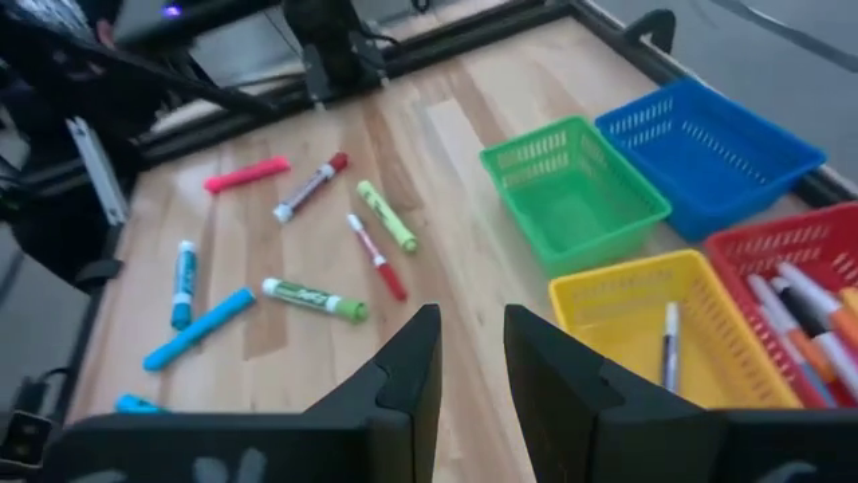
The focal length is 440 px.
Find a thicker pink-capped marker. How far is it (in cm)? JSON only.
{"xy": [275, 165], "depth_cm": 58.9}
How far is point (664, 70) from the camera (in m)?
0.52
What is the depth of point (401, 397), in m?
0.06
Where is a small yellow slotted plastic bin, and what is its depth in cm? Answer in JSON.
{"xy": [609, 301], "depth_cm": 34.8}
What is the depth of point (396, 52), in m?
0.69
